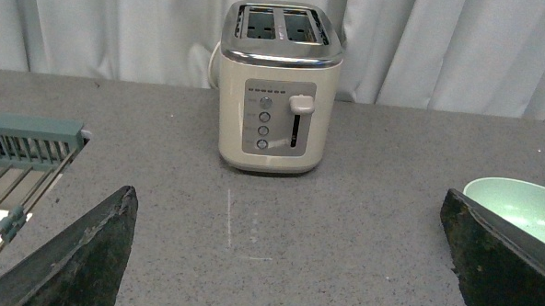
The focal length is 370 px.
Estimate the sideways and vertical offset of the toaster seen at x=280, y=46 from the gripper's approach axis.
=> Right by 2.4 centimeters, then down by 6.2 centimeters
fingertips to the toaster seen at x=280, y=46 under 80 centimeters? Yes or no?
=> Yes
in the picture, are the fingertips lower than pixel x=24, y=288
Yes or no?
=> No
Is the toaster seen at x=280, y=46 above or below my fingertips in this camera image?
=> Above
